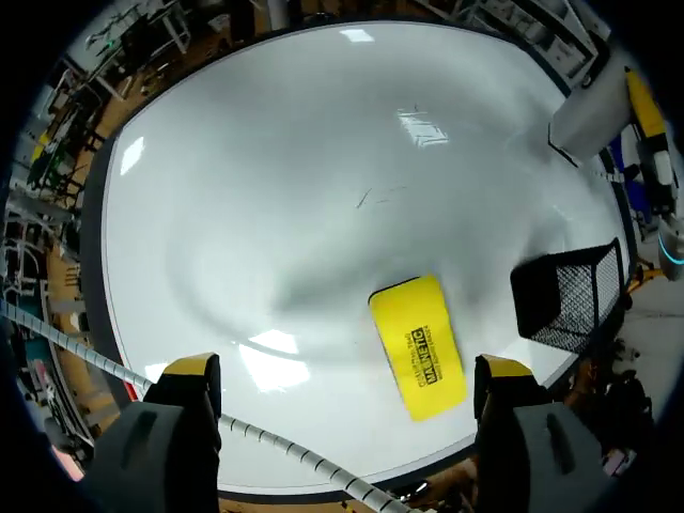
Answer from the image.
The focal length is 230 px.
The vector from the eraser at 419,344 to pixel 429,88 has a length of 10.3in.
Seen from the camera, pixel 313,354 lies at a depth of 6.5in.
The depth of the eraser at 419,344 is 5.6in.
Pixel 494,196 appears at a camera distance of 6.9in.
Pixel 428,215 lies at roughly 6.8in from the camera.
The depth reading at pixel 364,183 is 6.9in.
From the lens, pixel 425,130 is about 7.1in away.
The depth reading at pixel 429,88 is 7.4in.
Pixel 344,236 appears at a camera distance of 6.8in.
